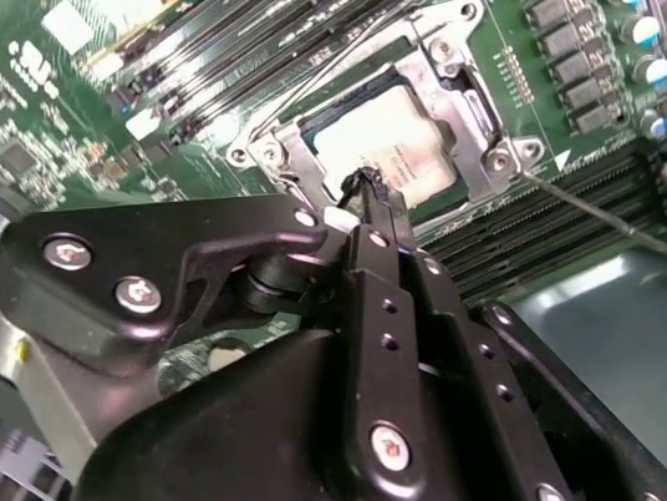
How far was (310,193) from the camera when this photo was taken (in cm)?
19.0

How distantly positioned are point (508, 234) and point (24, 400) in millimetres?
175

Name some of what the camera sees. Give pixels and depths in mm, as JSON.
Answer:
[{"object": "socket", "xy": [466, 95], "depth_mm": 162}]

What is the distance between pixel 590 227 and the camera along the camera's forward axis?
200 mm

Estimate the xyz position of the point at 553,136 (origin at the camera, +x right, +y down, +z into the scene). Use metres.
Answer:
(0.082, -0.043, 0.182)

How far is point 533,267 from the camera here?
211 mm

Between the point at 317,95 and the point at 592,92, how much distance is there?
0.095 m

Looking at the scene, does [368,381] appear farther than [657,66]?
No

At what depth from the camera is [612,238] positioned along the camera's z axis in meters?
0.203

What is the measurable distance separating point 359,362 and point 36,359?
0.048 m

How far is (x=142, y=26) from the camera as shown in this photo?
0.161 meters

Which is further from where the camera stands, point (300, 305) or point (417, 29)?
point (417, 29)

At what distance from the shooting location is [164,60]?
0.165 metres

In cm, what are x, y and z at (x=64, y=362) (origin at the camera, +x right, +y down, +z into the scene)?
(-3.9, 1.6, 7.2)

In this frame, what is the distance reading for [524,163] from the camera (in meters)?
0.187

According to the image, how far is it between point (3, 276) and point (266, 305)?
0.056 meters

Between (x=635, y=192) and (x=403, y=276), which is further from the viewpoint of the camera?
(x=635, y=192)

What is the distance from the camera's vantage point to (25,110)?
0.595 feet
